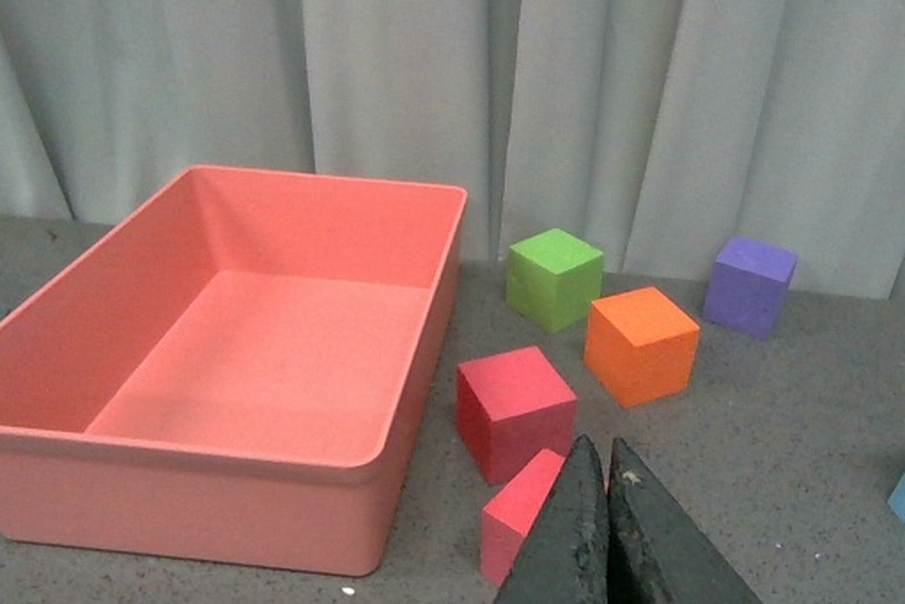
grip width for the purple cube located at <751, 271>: 62 mm
